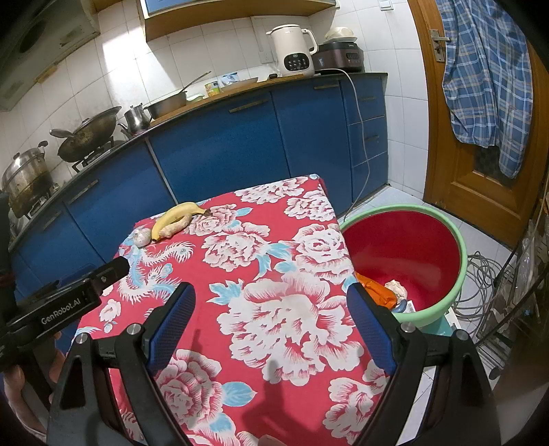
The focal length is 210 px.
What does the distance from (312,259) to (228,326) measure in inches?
5.97

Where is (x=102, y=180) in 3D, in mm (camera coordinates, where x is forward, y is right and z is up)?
(511, -563, 153)

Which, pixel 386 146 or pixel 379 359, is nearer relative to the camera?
pixel 379 359

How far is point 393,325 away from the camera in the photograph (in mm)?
71

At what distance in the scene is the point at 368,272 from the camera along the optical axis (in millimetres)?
471

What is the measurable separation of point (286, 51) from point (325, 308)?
1021mm

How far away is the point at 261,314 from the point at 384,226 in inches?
11.95

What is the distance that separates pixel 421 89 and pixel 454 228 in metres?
0.996

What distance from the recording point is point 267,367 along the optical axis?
0.631 feet

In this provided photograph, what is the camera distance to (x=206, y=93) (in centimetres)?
94.9

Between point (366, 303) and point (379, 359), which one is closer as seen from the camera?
point (379, 359)

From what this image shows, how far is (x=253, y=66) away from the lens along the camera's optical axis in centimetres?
100.2

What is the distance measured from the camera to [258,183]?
82.5 cm

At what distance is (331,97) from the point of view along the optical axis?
0.797m

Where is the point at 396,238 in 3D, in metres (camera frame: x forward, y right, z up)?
(0.397, 0.263, -0.025)

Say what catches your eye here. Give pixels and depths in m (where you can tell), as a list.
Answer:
- wooden door (480, 171)
- orange wrapper (379, 292): 0.408 m
- crumpled pale wad (396, 290): 0.435 m

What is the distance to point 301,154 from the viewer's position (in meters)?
0.862

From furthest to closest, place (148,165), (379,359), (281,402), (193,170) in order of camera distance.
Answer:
(193,170)
(148,165)
(281,402)
(379,359)
